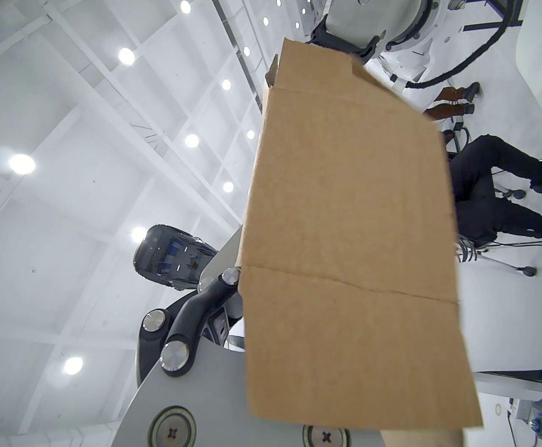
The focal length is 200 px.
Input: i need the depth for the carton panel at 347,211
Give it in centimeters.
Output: 7 centimetres
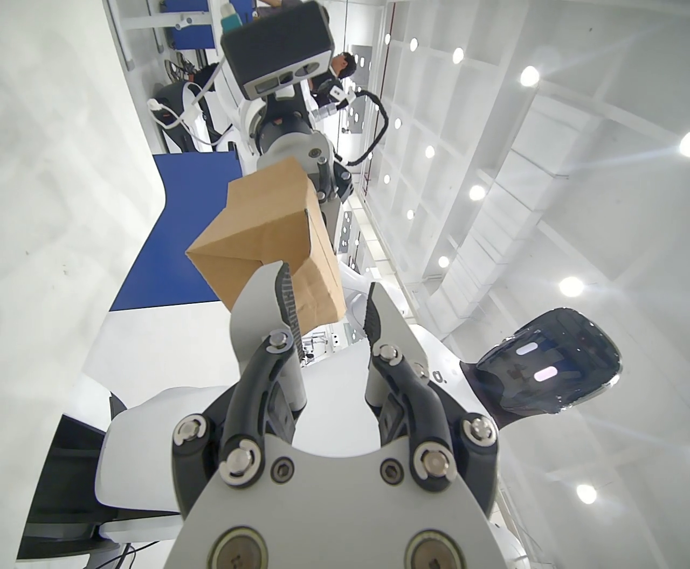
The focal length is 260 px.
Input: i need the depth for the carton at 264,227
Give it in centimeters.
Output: 15 centimetres
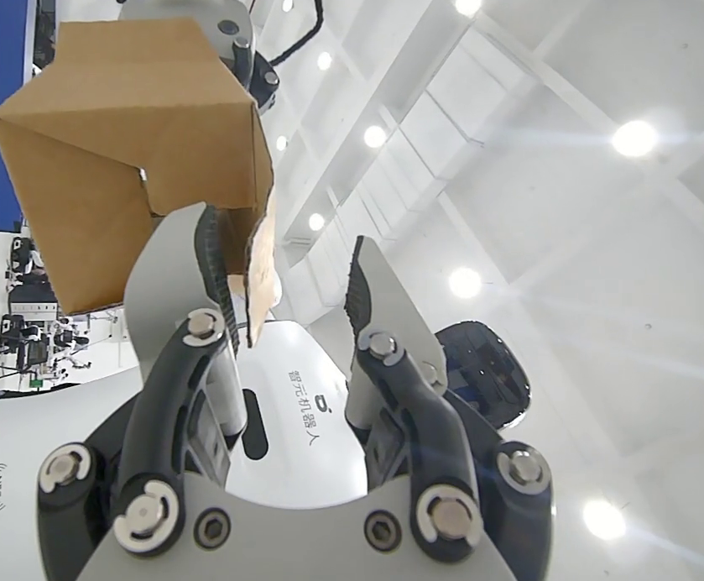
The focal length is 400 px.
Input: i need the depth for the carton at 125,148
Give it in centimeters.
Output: 12 centimetres
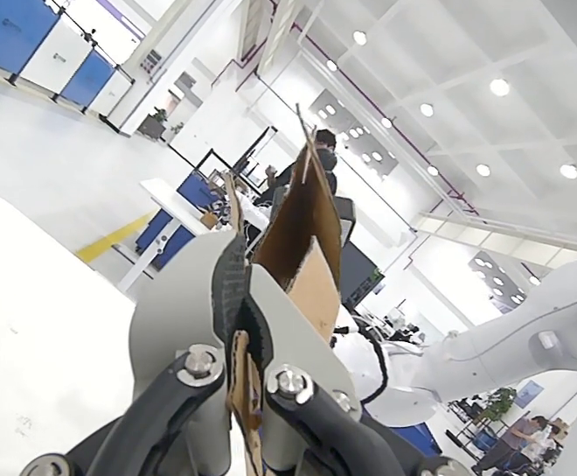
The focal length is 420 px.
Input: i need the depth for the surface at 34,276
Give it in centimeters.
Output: 57 centimetres
